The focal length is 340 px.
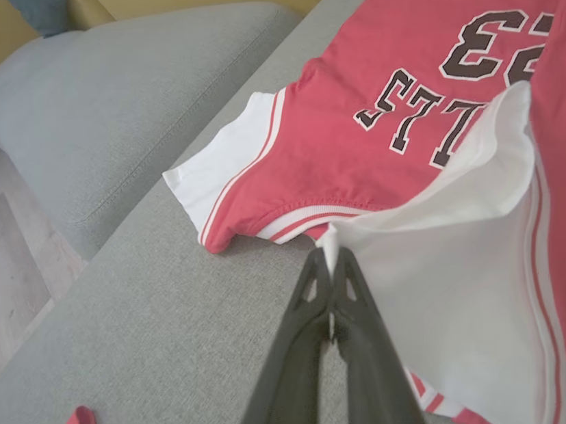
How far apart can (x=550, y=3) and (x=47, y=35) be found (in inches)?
79.01

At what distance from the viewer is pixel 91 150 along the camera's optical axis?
1.886ft

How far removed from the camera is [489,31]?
0.235 meters

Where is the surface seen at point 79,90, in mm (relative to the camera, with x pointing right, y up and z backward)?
(-430, 258, -775)

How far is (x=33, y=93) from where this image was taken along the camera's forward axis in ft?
3.404

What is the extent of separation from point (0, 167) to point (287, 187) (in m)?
2.702

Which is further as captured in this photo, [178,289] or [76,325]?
[76,325]

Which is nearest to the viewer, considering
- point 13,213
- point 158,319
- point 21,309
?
point 158,319

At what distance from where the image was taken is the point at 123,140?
0.553 metres

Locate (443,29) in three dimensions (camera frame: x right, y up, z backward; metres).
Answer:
(0.131, 0.150, -0.261)

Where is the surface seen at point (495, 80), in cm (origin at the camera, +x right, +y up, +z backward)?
(14.1, 8.9, -20.8)

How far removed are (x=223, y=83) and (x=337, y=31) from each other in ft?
0.846

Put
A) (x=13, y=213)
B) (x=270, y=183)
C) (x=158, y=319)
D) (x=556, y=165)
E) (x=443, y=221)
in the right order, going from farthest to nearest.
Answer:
1. (x=13, y=213)
2. (x=158, y=319)
3. (x=270, y=183)
4. (x=556, y=165)
5. (x=443, y=221)

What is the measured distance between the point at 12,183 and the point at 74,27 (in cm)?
90.9

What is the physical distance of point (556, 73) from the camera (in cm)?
16.5

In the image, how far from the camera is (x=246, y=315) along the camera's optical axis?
0.701 feet

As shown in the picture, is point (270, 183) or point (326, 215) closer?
point (326, 215)

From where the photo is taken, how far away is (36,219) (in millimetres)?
1495

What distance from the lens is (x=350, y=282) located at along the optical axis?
0.286 ft

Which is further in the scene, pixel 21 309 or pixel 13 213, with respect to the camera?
pixel 13 213

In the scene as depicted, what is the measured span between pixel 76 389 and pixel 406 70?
13.78 inches

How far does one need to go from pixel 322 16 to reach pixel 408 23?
153 millimetres

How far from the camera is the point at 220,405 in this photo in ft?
0.623
